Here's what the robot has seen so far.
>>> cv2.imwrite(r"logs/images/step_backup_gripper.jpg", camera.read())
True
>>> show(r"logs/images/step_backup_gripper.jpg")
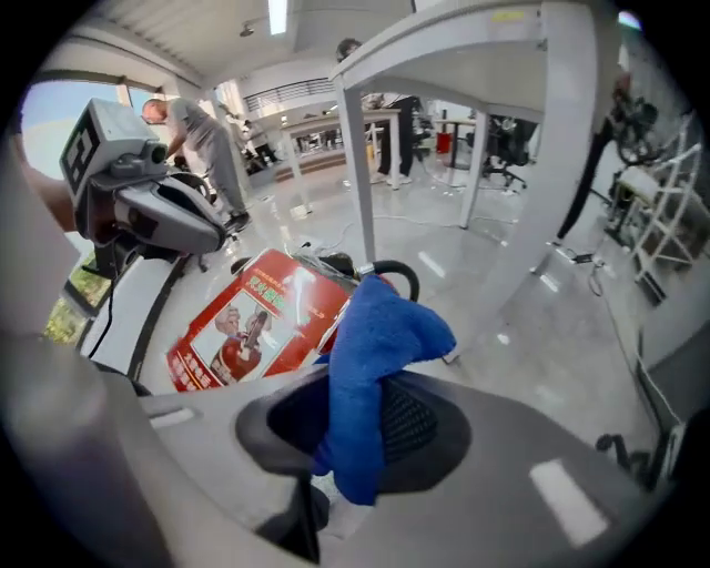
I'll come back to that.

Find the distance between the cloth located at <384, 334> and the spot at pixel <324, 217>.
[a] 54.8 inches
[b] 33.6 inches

a

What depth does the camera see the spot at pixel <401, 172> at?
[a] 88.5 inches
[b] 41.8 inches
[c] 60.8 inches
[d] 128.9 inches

c

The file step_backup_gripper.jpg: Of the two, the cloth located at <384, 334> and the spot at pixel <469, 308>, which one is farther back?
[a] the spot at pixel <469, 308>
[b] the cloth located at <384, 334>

a

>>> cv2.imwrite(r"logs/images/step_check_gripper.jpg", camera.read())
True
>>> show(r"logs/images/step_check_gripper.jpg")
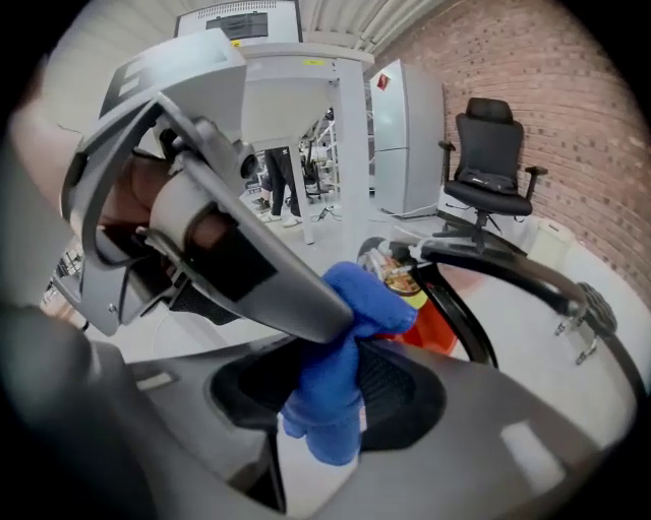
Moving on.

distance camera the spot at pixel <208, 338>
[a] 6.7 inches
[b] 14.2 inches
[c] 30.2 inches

b

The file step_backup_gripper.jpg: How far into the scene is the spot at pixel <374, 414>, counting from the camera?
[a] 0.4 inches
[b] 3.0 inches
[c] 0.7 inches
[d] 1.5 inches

b

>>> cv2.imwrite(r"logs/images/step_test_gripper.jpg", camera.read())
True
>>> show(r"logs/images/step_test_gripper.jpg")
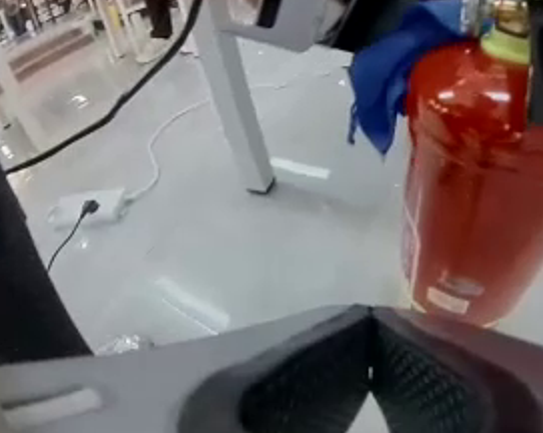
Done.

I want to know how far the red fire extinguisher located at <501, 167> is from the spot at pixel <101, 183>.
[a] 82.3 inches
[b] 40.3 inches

b

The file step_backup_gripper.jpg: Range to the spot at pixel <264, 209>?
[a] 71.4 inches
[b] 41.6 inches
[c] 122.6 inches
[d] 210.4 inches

a

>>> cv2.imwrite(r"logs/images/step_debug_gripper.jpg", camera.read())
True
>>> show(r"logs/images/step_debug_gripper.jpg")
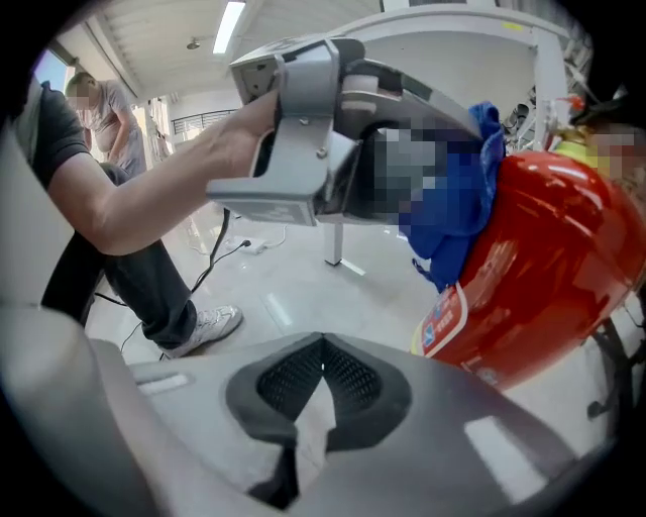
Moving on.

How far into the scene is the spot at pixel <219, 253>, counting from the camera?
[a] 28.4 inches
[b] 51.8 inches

a

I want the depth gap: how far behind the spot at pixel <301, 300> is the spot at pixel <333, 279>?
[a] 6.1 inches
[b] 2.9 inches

b

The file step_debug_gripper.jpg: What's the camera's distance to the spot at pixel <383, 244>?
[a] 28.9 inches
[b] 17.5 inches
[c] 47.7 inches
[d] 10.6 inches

a

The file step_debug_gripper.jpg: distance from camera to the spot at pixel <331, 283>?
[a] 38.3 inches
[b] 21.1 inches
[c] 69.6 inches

b

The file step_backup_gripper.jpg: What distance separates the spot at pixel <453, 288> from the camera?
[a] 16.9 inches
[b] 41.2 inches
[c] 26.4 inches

c

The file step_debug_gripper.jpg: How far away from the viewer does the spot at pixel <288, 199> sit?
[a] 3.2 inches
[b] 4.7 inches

a

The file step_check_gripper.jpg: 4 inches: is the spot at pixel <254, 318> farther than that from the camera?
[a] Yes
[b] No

b

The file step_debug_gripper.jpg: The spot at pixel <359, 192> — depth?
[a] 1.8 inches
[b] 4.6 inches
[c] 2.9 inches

b

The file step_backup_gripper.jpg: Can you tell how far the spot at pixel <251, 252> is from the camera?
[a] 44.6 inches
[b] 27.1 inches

a

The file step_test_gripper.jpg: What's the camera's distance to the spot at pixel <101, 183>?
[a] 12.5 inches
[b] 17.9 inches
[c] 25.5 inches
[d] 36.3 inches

d

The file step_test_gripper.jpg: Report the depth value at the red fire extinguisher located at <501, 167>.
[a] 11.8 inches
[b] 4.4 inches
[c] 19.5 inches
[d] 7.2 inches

b

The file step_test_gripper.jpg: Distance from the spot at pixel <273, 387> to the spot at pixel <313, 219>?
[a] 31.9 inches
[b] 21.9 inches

b

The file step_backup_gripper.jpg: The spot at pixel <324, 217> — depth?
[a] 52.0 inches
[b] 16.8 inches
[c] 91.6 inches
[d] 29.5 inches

a

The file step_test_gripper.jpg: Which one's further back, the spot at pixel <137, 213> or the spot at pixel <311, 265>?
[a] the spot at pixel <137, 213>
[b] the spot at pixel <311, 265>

a

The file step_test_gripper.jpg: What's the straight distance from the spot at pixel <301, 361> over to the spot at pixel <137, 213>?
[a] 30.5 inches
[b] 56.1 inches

a

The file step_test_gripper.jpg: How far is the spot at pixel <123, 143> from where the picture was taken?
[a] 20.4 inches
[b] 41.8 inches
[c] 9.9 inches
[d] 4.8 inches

b

